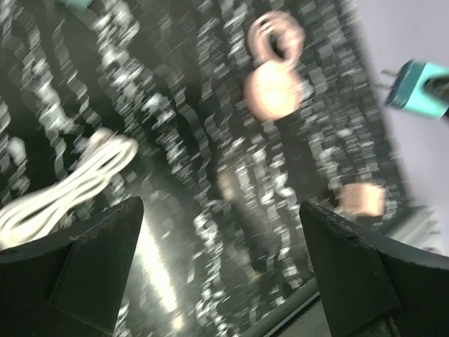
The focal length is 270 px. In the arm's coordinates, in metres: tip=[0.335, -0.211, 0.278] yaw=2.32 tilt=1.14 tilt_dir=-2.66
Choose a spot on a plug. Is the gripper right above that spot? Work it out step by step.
Plug: at (409, 95)
Going straight down, the gripper lands at: (128, 218)
Gap right in the picture ≈ 0.178 m
Gap up in the picture ≈ 0.105 m
Picture right, in the arm's axes = (cos(yaw), sin(yaw)) = (cos(2.32), sin(2.32)) = (-0.681, 0.732)
Picture up, in the arm's axes = (-sin(yaw), cos(yaw)) = (-0.732, -0.681)
Move = gap right · picture right + gap up · picture up = 0.178 · (-0.681, 0.732) + 0.105 · (-0.732, -0.681) = (-0.198, 0.059) m
Goal = tip + move = (0.335, -0.211) + (-0.198, 0.059) = (0.137, -0.152) m
Length of the move = √((-0.198)² + 0.059²) = 0.207 m
Lined up (within 0.02 m)? 0.207 ≥ 0.02, so no
